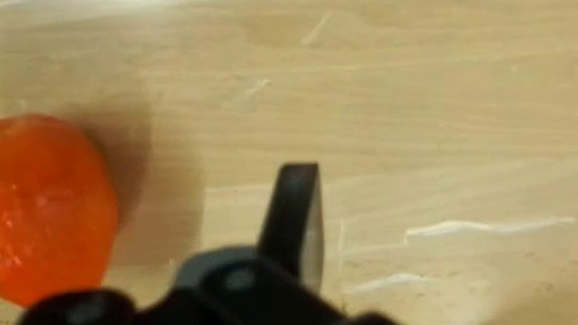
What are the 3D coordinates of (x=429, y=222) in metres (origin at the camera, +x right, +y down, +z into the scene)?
(0.063, 0.027, 0.348)

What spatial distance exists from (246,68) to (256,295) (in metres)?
0.25

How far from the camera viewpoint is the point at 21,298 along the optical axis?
0.37 meters

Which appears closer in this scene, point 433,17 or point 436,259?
point 433,17

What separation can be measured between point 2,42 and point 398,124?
0.20 m

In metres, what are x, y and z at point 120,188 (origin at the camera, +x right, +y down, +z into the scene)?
(-0.080, 0.013, 0.405)

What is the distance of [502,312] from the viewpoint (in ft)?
1.15

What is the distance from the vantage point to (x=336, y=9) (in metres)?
0.33

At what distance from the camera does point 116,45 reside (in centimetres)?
37.8

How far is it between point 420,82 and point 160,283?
17.6 cm

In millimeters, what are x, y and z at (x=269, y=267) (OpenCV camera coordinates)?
(-2, 16, 118)

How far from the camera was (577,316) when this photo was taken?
337 millimetres

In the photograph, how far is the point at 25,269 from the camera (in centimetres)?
35.1

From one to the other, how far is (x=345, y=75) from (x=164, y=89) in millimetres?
88

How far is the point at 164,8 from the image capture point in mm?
362

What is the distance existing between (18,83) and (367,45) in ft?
0.58

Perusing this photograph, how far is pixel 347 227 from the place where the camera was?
14.35 inches

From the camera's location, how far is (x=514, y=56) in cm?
30.8

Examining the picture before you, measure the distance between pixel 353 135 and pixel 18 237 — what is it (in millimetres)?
142
